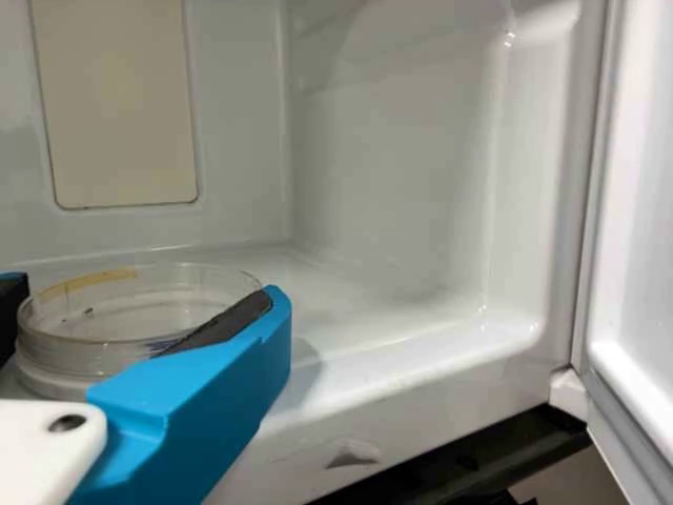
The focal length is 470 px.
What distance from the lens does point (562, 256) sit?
198 millimetres

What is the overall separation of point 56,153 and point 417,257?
10.08 inches

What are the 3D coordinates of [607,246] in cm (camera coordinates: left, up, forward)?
(-9.8, 0.2, 17.3)

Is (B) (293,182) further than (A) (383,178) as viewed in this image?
Yes

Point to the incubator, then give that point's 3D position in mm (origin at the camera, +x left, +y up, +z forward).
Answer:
(389, 158), at (-33, 58, 296)

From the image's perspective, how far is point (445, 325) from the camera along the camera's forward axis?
223mm

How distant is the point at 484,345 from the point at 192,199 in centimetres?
26.5

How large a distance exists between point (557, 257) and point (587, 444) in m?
0.09

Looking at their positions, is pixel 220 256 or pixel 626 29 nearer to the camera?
pixel 626 29

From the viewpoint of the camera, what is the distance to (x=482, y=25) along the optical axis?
8.70 inches

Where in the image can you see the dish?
(96,348)

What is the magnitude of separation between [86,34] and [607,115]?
1.062 ft

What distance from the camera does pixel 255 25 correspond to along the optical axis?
1.246ft

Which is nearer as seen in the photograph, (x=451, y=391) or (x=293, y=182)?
(x=451, y=391)

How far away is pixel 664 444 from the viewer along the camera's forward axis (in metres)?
0.12

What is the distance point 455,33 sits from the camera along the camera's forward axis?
0.24 meters

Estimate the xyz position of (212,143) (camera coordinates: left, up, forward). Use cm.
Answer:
(9.9, 8.7, 37.9)

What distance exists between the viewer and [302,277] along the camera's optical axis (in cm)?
30.2

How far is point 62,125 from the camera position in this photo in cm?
32.7
